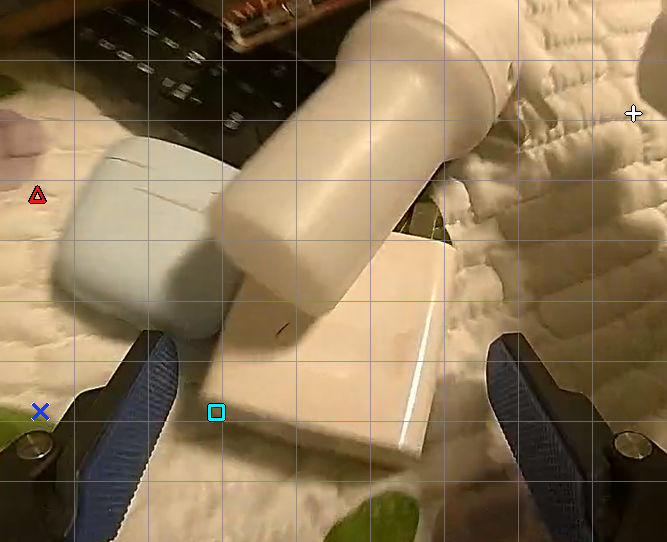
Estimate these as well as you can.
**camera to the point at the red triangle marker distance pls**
about 13.2 cm

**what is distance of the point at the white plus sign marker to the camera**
about 14.7 cm

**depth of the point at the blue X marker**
about 11.2 cm

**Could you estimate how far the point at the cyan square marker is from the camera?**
about 11.4 cm

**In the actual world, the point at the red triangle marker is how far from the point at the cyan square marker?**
about 8.0 cm

